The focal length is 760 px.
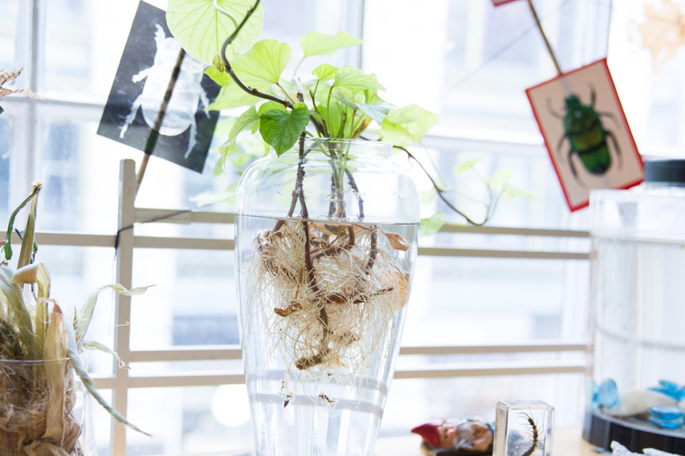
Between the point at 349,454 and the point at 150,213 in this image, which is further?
the point at 150,213

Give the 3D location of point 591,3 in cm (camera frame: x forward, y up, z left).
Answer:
(126, 36, -40)

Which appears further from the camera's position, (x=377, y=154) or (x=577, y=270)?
(x=577, y=270)

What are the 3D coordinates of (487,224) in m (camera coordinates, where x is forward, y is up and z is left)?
(1.23, 0.01, -0.23)

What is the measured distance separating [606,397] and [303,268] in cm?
49

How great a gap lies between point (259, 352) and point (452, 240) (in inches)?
23.9

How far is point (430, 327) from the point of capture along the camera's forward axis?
1275 mm

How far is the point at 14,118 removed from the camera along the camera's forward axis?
36.9 inches

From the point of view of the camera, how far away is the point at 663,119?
1362 millimetres

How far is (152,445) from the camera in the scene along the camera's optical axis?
1.13 m

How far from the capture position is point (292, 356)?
25.2 inches

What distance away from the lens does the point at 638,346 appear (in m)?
0.90

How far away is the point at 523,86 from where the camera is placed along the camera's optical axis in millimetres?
1285

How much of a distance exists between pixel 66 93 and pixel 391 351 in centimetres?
56

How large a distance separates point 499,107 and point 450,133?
0.11 metres

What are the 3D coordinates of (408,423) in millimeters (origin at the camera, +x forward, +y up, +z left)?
(1218, -317, -107)

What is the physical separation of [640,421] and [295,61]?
2.08 ft

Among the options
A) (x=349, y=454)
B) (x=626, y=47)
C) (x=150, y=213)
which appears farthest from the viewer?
(x=626, y=47)

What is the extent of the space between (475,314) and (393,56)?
0.47 metres

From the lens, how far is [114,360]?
2.90 ft

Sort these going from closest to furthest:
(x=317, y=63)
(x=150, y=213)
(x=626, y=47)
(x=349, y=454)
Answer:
(x=349, y=454), (x=150, y=213), (x=317, y=63), (x=626, y=47)

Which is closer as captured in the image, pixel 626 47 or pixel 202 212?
pixel 202 212

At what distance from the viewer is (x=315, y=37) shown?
28.2 inches
